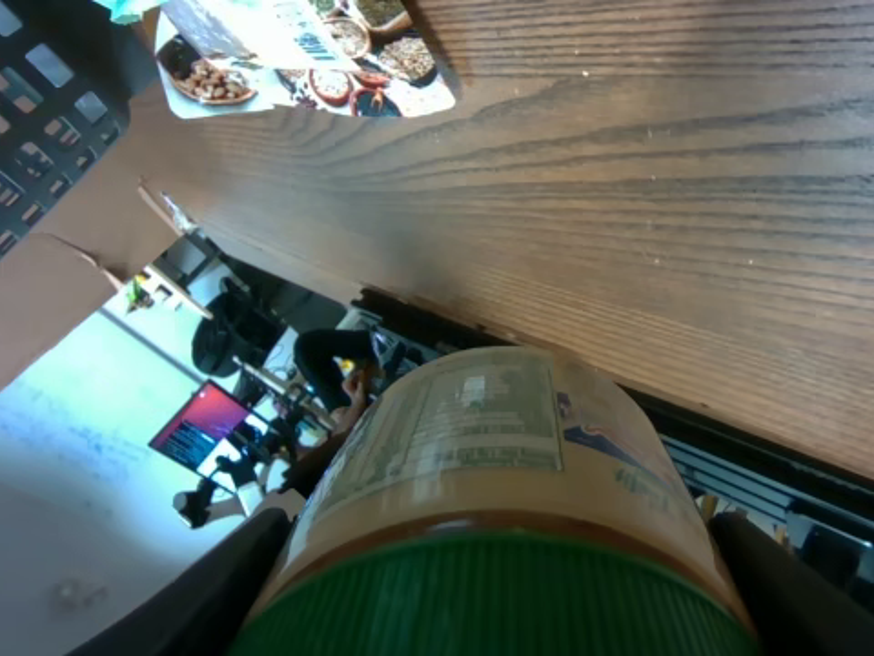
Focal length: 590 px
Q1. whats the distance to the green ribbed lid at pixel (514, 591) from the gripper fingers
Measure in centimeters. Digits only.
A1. 3.7

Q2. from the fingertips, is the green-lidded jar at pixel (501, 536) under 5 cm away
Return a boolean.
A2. True

